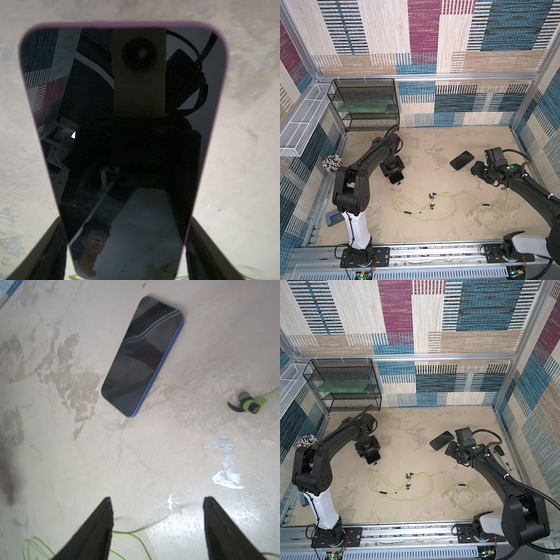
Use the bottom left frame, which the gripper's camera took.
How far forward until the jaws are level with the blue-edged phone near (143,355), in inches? 6.9 inches.
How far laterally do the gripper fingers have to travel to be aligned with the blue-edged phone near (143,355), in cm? Left 2.3 centimetres.
